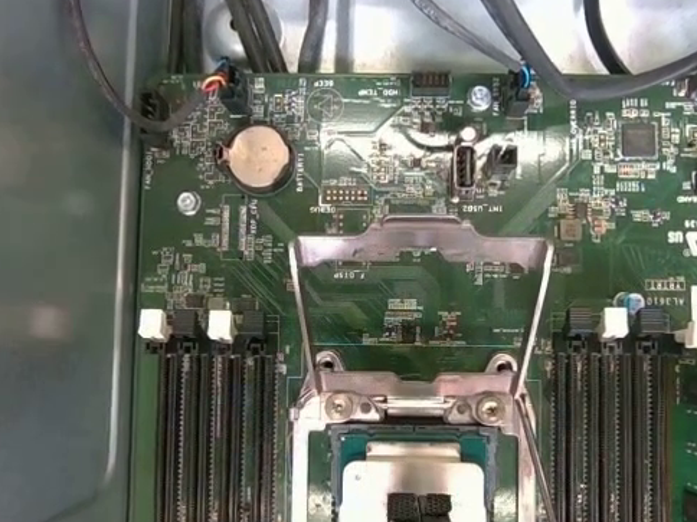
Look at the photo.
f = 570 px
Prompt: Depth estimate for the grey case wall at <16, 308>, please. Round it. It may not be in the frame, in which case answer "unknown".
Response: 5 inches

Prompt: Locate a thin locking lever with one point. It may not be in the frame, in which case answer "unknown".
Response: <540, 473>

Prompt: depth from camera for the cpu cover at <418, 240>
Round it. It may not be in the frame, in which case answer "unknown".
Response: 7 inches

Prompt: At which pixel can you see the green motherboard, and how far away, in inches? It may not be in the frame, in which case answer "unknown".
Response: <362, 163>, 7 inches

